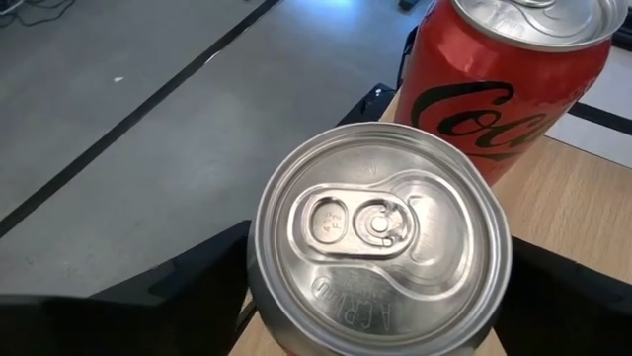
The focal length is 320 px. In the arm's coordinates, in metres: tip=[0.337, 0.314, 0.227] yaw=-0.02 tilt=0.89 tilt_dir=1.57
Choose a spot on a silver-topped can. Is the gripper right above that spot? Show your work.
Silver-topped can: at (380, 232)
Going straight down, the gripper lands at: (348, 237)
Offset right in the picture ≈ 0.005 m
Offset up in the picture ≈ -0.013 m
Picture right, in the arm's axes = (cos(yaw), sin(yaw)) = (cos(-0.02), sin(-0.02)) = (1.000, -0.020)
Picture up, in the arm's axes = (-sin(yaw), cos(yaw)) = (0.020, 1.000)
Move = offset right × picture right + offset up × picture up = 0.005 × (1.000, -0.020) + (-0.013) × (0.020, 1.000) = (0.005, -0.013) m
Goal = tip + move = (0.337, 0.314) + (0.005, -0.013) = (0.342, 0.301) m
Length of the move = √(0.005² + (-0.013)²) = 0.014 m
Lined up (within 0.02 m)? 0.014 < 0.02, so yes
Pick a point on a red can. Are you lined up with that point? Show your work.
Red can: at (499, 89)
Going straight down, the gripper lands at: (348, 237)
Offset right in the picture ≈ 0.050 m
Offset up in the picture ≈ 0.039 m
Picture right, in the arm's axes = (cos(yaw), sin(yaw)) = (cos(-0.02), sin(-0.02)) = (1.000, -0.020)
Picture up, in the arm's axes = (-sin(yaw), cos(yaw)) = (0.020, 1.000)
Move = offset right × picture right + offset up × picture up = 0.050 × (1.000, -0.020) + 0.039 × (0.020, 1.000) = (0.051, 0.038) m
Goal = tip + move = (0.337, 0.314) + (0.051, 0.038) = (0.388, 0.352) m
Length of the move = √(0.051² + 0.038²) = 0.064 m
Lined up (within 0.02 m)? 0.064 ≥ 0.02, so no
